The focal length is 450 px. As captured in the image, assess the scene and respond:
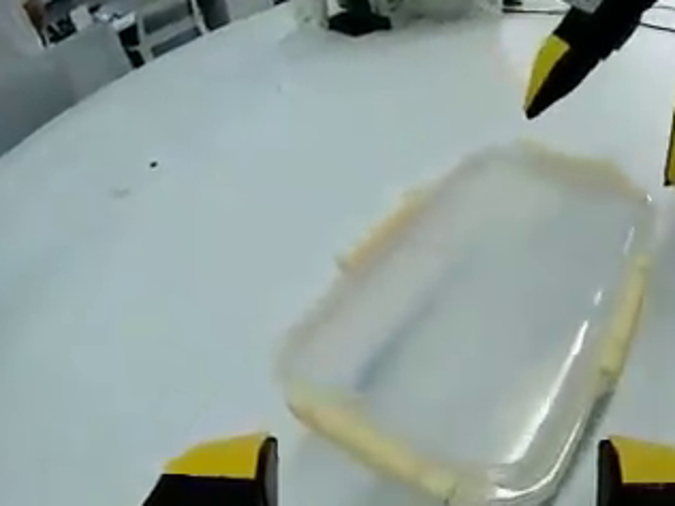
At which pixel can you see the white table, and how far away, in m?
(127, 282), 0.334 m

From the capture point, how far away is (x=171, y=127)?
1.845 feet

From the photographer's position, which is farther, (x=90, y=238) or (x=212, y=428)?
(x=90, y=238)

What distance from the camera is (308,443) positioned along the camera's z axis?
8.07 inches

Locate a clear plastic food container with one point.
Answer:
[477,334]

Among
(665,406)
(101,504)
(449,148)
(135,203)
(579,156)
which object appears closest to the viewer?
(665,406)

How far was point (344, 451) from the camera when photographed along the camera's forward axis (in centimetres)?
19.7

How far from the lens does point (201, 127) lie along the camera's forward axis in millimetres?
533

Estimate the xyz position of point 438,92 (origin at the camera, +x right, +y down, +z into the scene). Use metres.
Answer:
(0.107, -0.176, 0.466)

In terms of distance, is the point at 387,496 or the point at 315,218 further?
the point at 315,218

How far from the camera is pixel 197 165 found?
1.485 feet

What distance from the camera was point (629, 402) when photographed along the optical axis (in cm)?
17.5

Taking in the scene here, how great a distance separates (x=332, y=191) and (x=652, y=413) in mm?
276

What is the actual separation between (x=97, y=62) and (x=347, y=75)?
29.81 inches

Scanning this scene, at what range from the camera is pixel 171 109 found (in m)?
0.620

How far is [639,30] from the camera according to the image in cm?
56.5

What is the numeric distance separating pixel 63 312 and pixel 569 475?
37.0 centimetres

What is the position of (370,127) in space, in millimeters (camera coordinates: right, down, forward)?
(30, -123, 431)

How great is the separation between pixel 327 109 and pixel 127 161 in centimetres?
26.2
